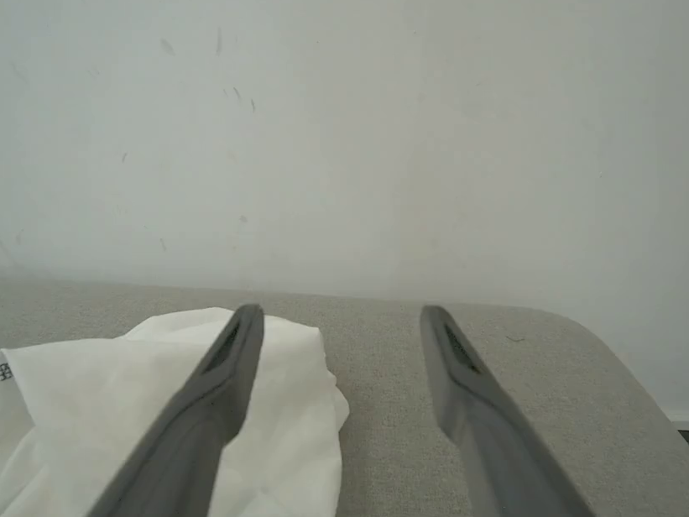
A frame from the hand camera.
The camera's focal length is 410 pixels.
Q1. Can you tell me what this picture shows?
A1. Two dark gripper fingers reach over a grey, rounded-corner surface with a crumpled white cloth-like item on the left, in front of a pale, scuffed wall.

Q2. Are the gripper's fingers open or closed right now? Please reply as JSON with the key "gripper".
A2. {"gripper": "open"}

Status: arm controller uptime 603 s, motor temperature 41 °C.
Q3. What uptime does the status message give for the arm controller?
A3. 603 s

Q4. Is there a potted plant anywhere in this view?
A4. No, there isn't one.

Q5. Which of these two is further from the camera: the point at (x=311, y=412), the point at (x=590, y=347)?
A5. point at (x=590, y=347)

Q6. Could you check which is nearer to the camera, the point at (x=302, y=93) or the spot at (x=87, y=424)?
A6. spot at (x=87, y=424)

